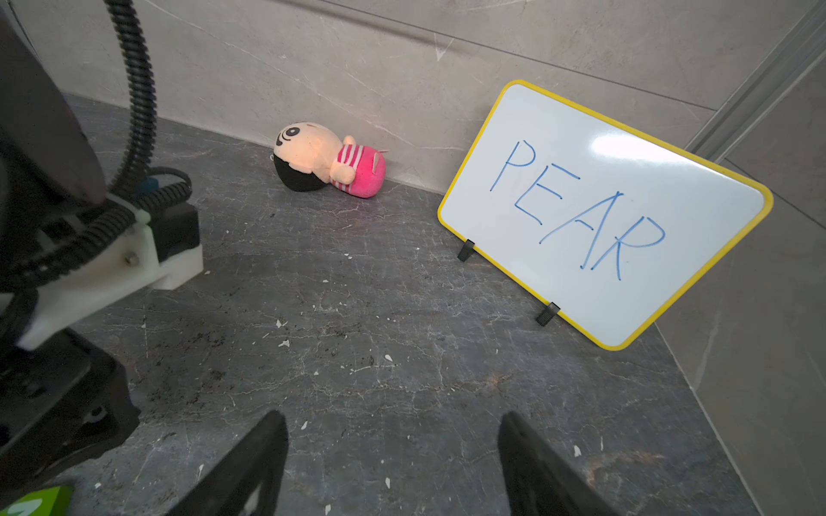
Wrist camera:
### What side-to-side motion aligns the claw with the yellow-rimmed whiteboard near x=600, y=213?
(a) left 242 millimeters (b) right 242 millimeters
b

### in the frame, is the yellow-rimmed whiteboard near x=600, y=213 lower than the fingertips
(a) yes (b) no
b

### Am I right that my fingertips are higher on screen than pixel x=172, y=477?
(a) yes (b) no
a

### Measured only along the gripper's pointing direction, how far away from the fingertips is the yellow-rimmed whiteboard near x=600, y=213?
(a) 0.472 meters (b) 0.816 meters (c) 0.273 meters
c

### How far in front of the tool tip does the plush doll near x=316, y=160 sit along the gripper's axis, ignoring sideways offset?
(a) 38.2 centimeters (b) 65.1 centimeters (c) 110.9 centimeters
a

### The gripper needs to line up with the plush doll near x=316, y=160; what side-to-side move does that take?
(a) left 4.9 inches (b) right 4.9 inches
a

